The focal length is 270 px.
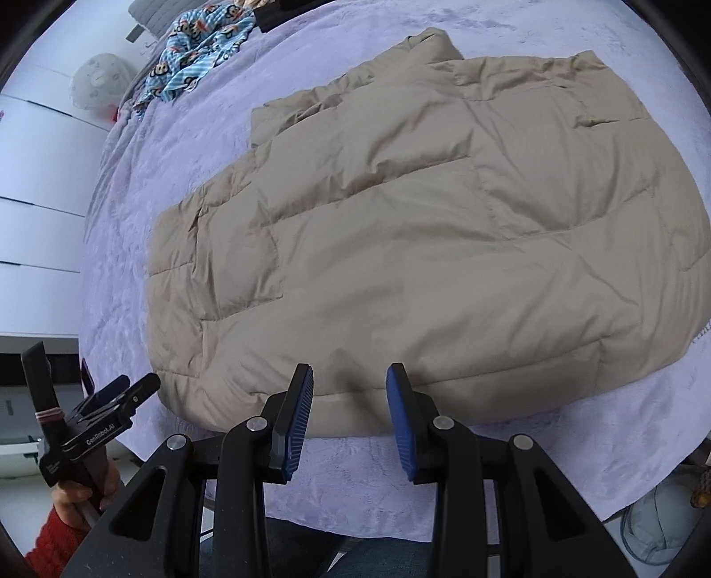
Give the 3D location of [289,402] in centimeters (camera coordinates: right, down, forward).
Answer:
(-2.0, 3.4, 9.0)

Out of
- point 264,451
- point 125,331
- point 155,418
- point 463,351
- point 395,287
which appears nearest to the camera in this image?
point 264,451

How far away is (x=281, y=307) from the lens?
0.598ft

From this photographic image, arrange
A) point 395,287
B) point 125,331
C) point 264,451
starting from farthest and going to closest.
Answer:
point 125,331, point 395,287, point 264,451

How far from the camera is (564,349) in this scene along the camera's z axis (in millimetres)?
97

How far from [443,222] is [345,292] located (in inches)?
2.68

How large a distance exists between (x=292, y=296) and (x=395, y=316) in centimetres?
7.2

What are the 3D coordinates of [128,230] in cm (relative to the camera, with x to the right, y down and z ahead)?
(-47.8, -16.0, 43.9)

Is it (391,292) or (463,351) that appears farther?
(391,292)

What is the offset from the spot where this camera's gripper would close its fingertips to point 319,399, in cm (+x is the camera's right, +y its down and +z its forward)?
(-1.8, 2.2, 3.3)

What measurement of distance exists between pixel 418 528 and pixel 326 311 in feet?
0.538

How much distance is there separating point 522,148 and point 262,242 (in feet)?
0.620

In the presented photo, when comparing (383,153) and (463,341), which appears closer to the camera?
(463,341)

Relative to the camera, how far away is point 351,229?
0.530 ft

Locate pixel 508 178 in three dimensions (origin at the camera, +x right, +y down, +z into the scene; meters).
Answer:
(0.086, -0.067, 0.116)

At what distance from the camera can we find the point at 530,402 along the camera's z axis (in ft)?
0.355

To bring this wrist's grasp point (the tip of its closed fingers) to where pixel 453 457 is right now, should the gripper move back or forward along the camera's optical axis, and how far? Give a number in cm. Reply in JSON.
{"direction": "back", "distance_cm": 7.0}

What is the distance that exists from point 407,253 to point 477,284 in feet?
0.141

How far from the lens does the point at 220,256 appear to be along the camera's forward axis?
0.217 meters

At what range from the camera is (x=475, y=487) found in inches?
1.89

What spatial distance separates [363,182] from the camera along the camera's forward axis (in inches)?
6.39

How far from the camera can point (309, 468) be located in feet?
0.631

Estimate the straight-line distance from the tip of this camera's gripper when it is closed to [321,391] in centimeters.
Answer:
3.9

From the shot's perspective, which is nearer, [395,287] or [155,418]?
[395,287]

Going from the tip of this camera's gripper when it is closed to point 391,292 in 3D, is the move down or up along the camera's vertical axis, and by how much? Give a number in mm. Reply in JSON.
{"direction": "up", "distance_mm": 43}

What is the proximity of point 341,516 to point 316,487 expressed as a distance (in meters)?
0.033

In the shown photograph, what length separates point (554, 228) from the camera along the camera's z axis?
0.109 m
